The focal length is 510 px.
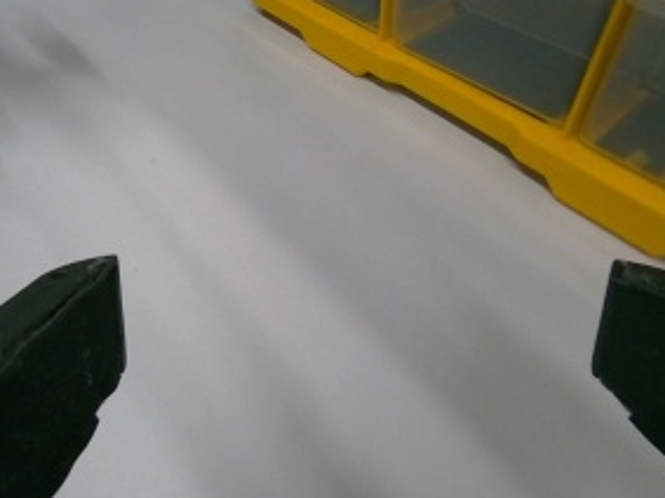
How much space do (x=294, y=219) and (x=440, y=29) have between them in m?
0.126

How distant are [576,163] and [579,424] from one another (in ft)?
0.369

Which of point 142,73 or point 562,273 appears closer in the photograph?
point 562,273

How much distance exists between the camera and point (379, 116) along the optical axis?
29.2cm

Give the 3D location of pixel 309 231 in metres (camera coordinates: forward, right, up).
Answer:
(0.237, -0.011, 0.008)

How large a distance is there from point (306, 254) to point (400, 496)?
10.4cm

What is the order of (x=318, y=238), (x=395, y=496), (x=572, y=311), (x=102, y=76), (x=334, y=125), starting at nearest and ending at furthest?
(x=395, y=496) < (x=572, y=311) < (x=318, y=238) < (x=334, y=125) < (x=102, y=76)

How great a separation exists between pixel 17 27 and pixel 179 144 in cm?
21.1

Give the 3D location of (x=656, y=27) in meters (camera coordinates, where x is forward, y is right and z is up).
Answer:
(0.186, 0.116, 0.080)

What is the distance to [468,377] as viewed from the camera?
0.625 feet

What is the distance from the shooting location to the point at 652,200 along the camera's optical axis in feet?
0.703

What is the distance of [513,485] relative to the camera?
0.548 ft

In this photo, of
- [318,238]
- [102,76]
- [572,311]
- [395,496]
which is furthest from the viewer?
[102,76]

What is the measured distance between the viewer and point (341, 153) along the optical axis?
0.271m

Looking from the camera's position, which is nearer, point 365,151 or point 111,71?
point 365,151

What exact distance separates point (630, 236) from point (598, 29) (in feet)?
0.287

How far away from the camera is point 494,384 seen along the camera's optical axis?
0.189m

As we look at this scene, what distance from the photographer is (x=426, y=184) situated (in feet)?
0.840

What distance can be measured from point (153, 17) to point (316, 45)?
0.138m

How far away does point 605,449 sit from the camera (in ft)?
0.570

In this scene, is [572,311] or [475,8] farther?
[475,8]

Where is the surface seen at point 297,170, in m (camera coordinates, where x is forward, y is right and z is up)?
(0.264, -0.019, 0.041)

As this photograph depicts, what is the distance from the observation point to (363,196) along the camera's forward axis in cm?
25.1
